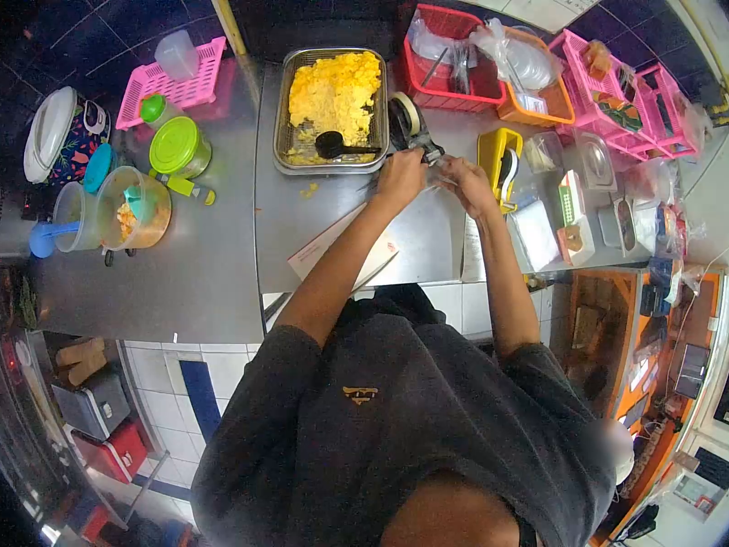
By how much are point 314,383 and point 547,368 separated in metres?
0.30

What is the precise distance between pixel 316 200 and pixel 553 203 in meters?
0.59

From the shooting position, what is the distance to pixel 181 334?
53.4 cm

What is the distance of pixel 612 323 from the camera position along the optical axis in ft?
3.47

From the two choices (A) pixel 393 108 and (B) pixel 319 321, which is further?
(A) pixel 393 108

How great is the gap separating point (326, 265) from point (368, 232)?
81 millimetres

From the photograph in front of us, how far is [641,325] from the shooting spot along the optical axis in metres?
0.72

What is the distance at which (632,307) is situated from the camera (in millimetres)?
738

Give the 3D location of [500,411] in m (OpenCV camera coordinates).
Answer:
(0.135, 0.140, 0.233)

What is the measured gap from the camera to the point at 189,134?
39.7 cm

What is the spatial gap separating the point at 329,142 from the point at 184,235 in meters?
0.36

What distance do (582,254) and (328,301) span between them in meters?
0.69

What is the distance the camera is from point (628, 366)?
0.73 m

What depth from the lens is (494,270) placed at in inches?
16.80

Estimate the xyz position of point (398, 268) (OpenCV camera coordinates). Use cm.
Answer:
(6.9, -1.1, 57.0)

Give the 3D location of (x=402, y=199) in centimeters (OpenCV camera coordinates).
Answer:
(6.0, -11.8, 43.7)

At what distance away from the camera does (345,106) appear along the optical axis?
49.7 centimetres

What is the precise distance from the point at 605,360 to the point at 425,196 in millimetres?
1546

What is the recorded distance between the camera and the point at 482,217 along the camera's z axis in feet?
1.46
